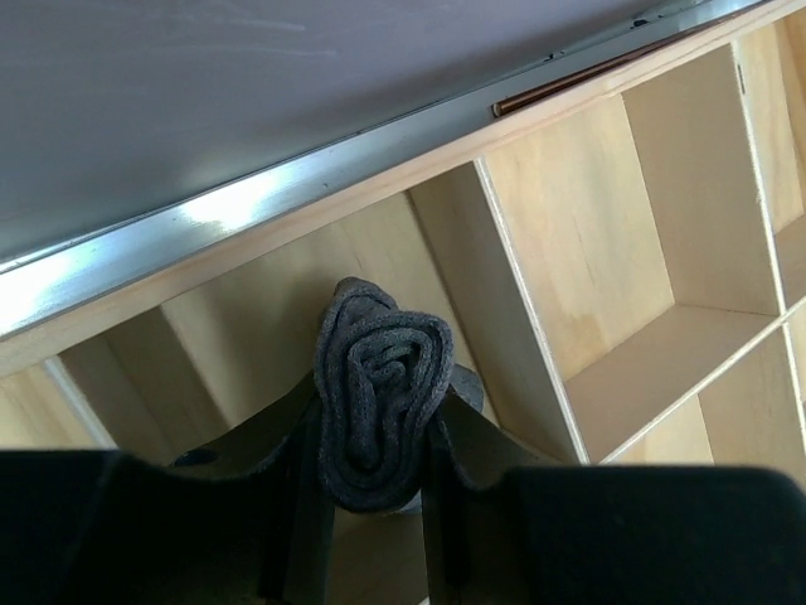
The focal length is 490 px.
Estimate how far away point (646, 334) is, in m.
0.214
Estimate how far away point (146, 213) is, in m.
0.140
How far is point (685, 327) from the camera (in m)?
0.208
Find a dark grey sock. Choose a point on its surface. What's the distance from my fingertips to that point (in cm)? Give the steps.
Where the fingertips would meet: at (381, 364), depth ~ 14.9 cm
Dark grey sock: at (384, 371), depth ~ 10.6 cm
Ahead = object depth - fingertip depth = 10.6 - 14.9 = -4.3 cm
Right of the fingertips ~ 0.2 cm
Down from the fingertips ~ -0.4 cm
Total distance = sqrt(ahead**2 + right**2 + down**2) = sqrt((-4.3)**2 + 0.2**2 + (-0.4)**2) = 4.3 cm
